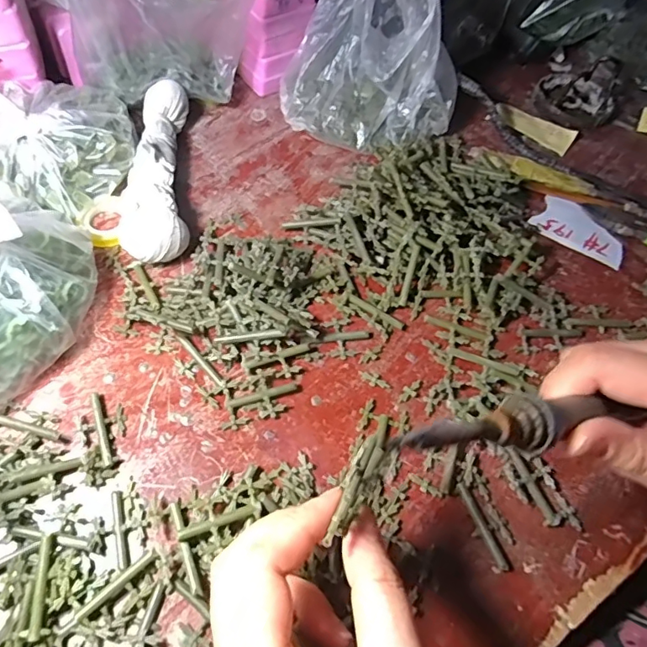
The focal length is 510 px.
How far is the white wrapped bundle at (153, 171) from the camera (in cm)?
38.1
